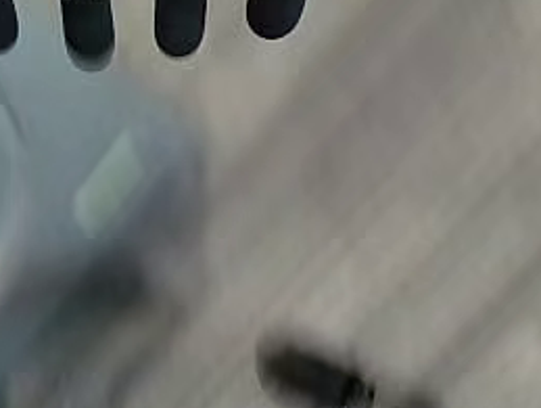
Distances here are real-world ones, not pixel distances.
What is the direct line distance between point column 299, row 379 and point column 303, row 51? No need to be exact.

~0.35 m.

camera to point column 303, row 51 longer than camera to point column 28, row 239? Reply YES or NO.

YES.

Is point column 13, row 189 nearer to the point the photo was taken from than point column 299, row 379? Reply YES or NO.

YES.

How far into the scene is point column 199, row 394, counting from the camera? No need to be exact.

~0.70 m.

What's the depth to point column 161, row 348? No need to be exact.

~0.73 m.

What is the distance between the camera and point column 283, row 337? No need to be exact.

~0.70 m.

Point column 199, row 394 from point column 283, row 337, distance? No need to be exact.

~0.11 m.

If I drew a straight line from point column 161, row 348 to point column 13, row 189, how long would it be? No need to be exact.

~0.34 m.

